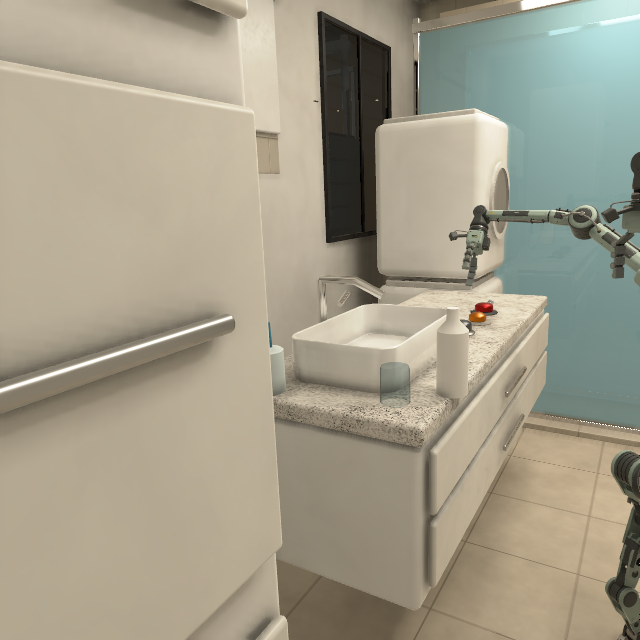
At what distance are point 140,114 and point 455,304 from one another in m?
2.018

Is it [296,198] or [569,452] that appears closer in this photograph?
[296,198]

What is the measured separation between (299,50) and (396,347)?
180.3 cm

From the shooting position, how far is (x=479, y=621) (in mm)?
1709

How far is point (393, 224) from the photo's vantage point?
9.323 feet

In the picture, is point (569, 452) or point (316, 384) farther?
point (569, 452)

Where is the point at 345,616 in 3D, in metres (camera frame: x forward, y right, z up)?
(1.752, 0.083, -0.968)

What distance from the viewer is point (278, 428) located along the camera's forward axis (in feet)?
4.417

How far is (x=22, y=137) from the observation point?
428 mm

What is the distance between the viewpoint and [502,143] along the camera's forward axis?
2.825 meters

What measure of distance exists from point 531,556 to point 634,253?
3.865 ft

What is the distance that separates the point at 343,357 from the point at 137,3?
953 mm

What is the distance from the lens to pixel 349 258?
121.94 inches

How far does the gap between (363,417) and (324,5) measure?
7.536 feet

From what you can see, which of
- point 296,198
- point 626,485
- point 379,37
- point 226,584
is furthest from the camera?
point 379,37

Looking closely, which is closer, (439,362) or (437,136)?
(439,362)

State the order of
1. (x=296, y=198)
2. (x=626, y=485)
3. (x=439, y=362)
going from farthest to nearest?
(x=296, y=198) > (x=626, y=485) > (x=439, y=362)

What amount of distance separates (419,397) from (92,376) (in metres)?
0.960

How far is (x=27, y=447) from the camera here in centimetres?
45.2

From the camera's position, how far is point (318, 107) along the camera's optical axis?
2.689m

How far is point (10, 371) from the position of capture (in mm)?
435

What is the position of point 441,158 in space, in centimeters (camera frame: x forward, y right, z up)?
(263.9, 59.8, 79.4)

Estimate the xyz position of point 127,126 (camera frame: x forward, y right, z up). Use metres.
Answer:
(0.512, -0.184, 0.185)
